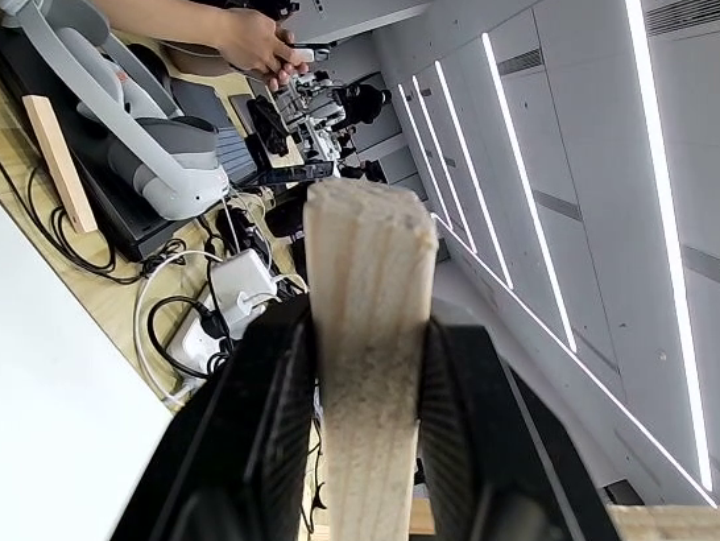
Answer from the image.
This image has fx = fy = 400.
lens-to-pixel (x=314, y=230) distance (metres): 0.074
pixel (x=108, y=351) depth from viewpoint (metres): 0.382
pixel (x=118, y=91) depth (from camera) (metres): 0.455
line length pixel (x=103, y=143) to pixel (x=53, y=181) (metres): 0.085
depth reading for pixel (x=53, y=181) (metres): 0.424
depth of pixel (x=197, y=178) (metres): 0.490
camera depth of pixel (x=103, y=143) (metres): 0.485
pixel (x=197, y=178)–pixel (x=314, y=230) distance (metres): 0.467
